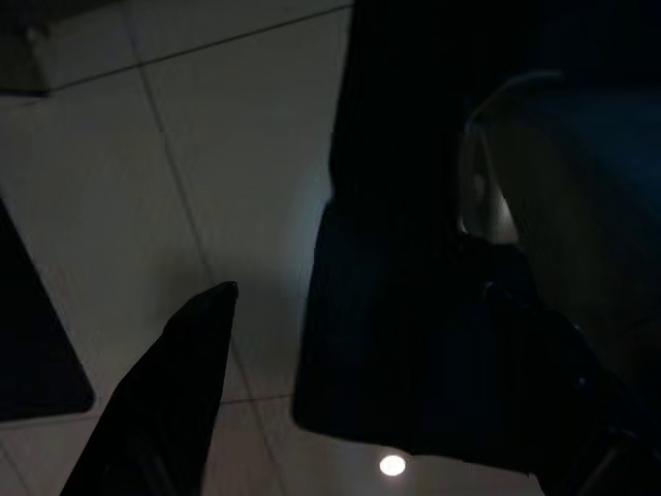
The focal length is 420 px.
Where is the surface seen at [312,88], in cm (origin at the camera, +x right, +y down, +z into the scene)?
(-3.4, -21.6, 58.1)

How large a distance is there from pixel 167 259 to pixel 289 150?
274mm

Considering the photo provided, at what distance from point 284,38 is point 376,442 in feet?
2.352

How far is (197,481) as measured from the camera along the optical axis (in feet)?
0.267

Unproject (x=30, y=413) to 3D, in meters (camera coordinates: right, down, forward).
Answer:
(-0.607, 0.335, 0.825)

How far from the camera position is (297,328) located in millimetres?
721

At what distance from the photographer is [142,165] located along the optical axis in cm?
63.4

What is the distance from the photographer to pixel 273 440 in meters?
0.819

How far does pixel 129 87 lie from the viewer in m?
0.594

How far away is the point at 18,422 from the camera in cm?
83.5

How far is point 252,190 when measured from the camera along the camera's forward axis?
639 mm

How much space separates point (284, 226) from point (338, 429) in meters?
0.415

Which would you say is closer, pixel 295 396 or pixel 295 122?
pixel 295 122

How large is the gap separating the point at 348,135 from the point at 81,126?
0.396m

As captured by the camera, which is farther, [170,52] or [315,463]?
[315,463]

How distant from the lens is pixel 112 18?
56.5 cm

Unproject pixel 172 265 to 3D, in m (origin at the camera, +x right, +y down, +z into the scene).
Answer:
(-0.270, 0.033, 0.690)

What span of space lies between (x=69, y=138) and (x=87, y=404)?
509 mm

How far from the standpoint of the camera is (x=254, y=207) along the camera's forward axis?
2.127 feet

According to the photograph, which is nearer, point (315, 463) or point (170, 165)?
point (170, 165)

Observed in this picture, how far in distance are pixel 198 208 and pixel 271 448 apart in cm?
49.9
